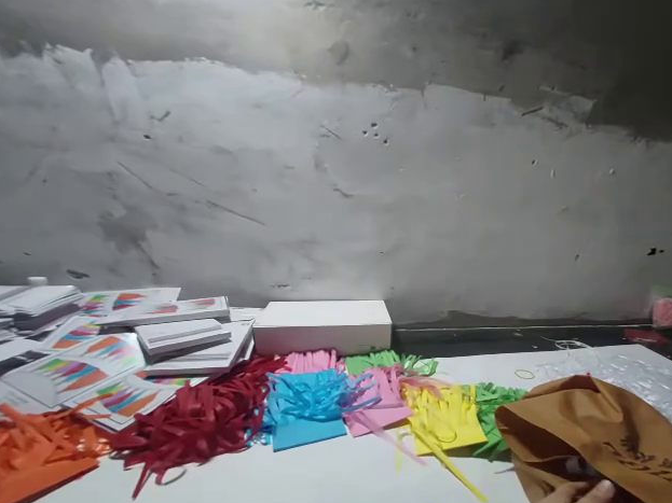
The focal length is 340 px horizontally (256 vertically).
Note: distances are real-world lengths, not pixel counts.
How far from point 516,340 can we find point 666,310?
639mm

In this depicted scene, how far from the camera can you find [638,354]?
0.772m

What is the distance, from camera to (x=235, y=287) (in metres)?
1.138

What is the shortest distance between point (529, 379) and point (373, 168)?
0.851 meters

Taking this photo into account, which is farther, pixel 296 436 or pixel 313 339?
pixel 313 339

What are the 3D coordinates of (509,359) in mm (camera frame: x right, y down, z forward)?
(475, 394, 823)

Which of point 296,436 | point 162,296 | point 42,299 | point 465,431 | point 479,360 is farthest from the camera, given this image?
point 162,296

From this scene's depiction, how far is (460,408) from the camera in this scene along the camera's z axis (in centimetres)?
56.4

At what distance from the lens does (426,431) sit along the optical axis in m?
0.516

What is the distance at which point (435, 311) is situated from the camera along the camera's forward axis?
1114mm

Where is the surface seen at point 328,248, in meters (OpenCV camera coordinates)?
(-0.016, -0.009, 1.083)

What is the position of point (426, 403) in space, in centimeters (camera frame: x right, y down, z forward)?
(17.1, 39.3, 59.9)

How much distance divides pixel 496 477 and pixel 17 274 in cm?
140.9

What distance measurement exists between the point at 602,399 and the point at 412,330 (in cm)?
73.5

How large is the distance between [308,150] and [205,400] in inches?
32.43

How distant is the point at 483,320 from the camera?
3.651ft

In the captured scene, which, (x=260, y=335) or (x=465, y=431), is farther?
(x=260, y=335)

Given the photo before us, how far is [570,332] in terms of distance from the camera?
3.471ft

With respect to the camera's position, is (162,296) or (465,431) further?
(162,296)

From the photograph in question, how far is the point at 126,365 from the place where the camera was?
818 mm

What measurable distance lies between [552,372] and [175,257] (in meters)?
1.107

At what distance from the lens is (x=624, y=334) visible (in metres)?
1.003

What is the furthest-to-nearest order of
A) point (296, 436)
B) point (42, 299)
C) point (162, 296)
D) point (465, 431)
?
point (162, 296) → point (42, 299) → point (296, 436) → point (465, 431)
